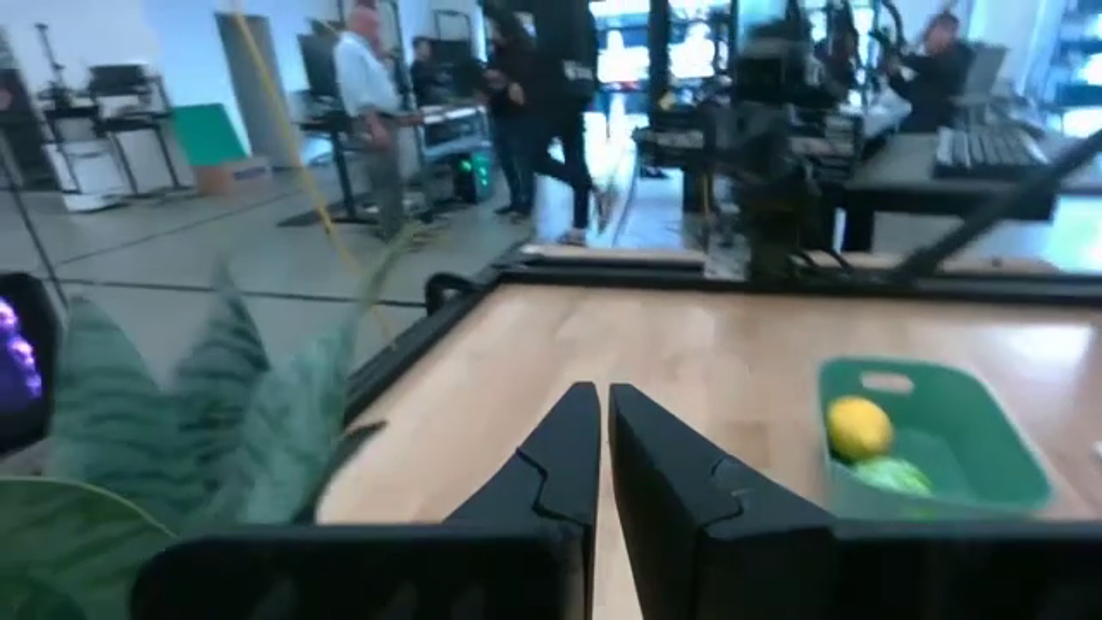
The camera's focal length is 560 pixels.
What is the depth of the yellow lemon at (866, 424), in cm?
36.7
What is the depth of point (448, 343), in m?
0.628
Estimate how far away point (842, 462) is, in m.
0.386
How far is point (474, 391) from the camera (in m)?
0.528
